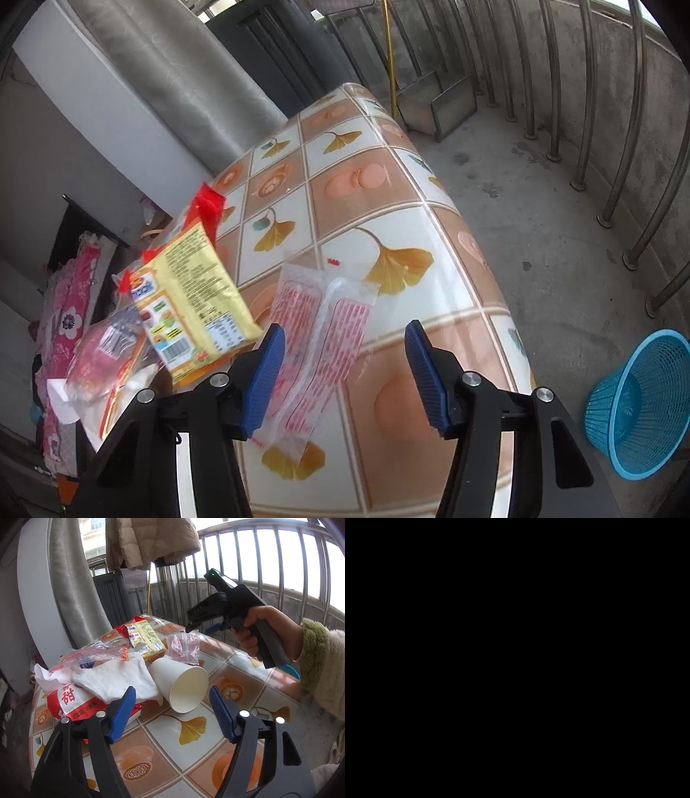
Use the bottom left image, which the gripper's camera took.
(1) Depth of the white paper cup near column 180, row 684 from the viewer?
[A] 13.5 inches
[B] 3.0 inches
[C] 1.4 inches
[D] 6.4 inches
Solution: D
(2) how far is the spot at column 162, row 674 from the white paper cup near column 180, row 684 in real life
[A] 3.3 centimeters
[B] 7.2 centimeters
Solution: A
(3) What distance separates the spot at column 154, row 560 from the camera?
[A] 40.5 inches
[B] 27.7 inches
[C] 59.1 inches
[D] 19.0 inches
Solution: B
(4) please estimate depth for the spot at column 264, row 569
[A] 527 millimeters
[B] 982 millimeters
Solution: A
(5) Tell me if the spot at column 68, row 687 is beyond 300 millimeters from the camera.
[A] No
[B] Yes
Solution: A
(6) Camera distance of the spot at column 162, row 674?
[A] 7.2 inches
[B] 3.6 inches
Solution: A
